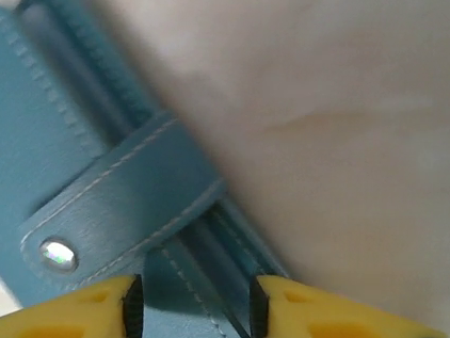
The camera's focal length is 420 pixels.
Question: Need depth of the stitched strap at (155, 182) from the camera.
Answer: approx. 3 in

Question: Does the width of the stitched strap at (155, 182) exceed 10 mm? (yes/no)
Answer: yes

